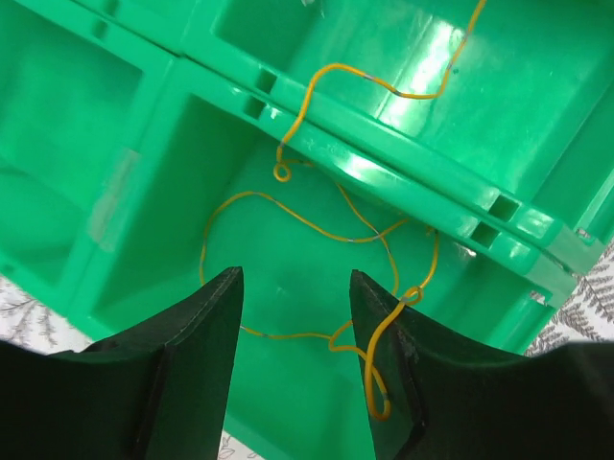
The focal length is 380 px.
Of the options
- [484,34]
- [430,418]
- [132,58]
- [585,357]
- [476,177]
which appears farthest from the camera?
[484,34]

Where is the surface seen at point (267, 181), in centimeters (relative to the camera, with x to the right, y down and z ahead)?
(-1.8, -2.9, 21.4)

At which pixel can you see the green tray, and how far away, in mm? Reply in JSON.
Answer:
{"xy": [116, 192], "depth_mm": 148}

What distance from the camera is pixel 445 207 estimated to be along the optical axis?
0.396ft

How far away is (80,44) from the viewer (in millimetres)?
232

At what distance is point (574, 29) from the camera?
0.173 metres

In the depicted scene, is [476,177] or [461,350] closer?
[461,350]

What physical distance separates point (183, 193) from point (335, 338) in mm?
115

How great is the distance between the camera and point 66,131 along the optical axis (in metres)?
0.240

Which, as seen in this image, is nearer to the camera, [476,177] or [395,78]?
[476,177]

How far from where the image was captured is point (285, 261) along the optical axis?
0.216 m

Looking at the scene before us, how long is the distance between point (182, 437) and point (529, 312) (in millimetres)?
139

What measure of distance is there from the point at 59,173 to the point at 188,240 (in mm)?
111

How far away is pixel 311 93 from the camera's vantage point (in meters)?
0.126

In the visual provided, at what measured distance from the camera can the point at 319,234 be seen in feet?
0.690

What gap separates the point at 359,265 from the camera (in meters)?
0.208

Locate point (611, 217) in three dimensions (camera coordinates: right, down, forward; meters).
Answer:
(0.122, -0.006, 0.146)

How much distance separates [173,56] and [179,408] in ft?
0.394

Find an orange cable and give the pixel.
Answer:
(318, 229)
